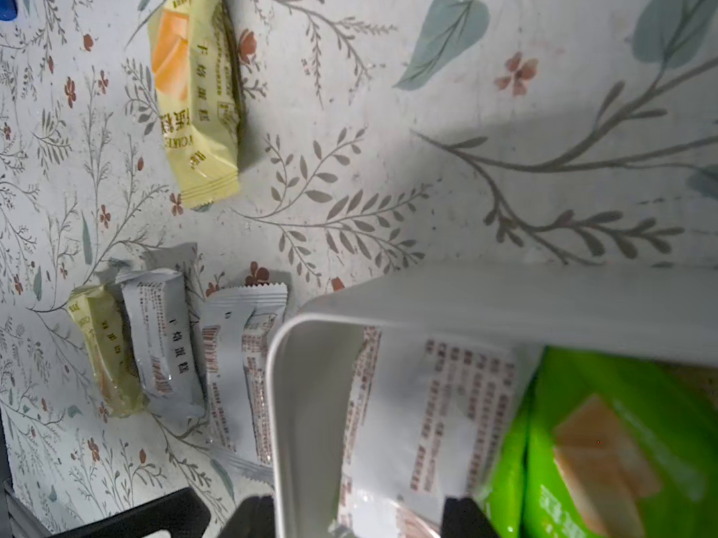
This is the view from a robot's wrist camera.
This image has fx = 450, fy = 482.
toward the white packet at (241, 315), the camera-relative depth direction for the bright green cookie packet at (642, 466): farther
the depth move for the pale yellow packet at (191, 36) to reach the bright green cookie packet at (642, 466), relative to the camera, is closer
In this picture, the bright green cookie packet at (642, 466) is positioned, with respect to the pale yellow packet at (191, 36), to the right.
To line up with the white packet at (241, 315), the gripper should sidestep left.
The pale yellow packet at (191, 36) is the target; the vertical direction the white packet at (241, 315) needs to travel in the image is up.
